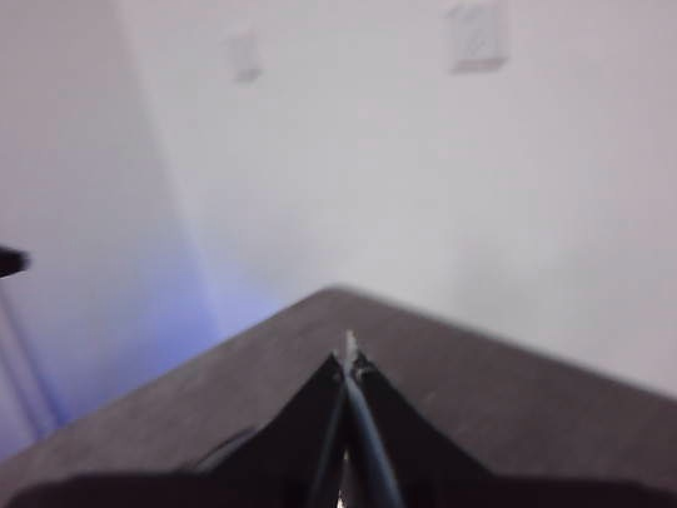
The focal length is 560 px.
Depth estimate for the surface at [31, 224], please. 136.1 cm
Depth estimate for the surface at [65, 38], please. 130.7 cm
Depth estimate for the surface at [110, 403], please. 95.3 cm
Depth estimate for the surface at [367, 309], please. 113.1 cm
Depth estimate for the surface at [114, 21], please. 136.6 cm
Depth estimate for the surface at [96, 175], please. 142.1 cm
